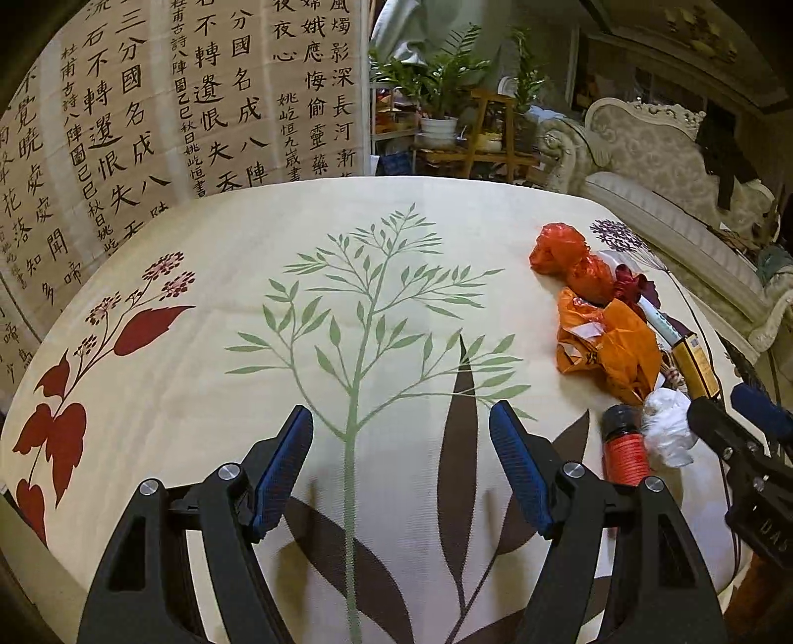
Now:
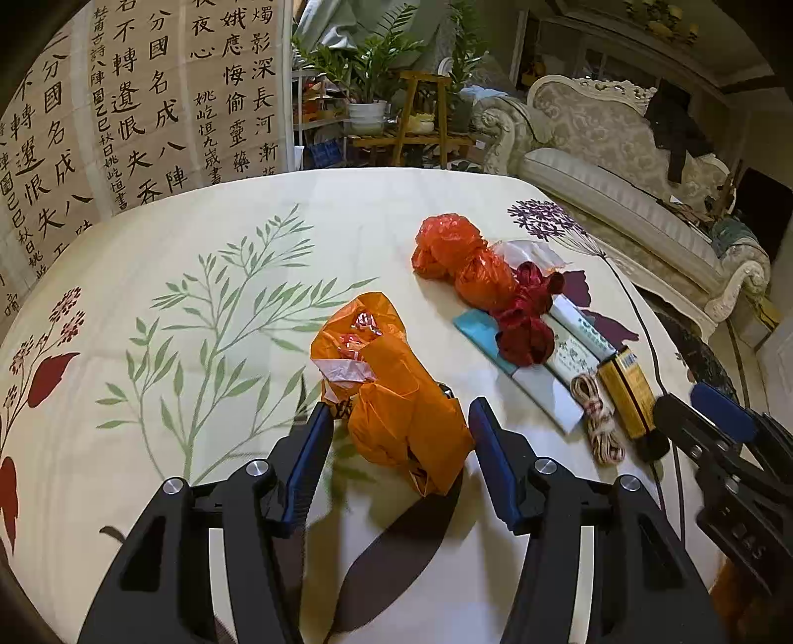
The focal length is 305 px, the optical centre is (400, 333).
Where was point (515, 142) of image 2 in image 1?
[576, 165]
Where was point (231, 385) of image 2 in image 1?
[394, 339]
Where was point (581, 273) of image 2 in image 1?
[652, 282]
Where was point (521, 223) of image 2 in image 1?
[602, 239]
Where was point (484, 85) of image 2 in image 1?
[542, 106]
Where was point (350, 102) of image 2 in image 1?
[422, 116]
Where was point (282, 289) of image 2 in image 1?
[425, 269]
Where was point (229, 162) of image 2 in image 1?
[309, 163]
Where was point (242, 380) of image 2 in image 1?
[404, 336]
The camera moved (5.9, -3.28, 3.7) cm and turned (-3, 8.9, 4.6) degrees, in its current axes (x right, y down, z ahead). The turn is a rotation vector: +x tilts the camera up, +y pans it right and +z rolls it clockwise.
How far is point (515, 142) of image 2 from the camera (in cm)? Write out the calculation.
Match in image 1: (576, 165)
Lens distortion: too large to triangulate
Depth by eye ≈ 124.5 cm
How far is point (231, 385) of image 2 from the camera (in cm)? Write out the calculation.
Match in image 1: (394, 339)
Lens distortion: too large to triangulate
Depth by eye ≈ 14.5 cm
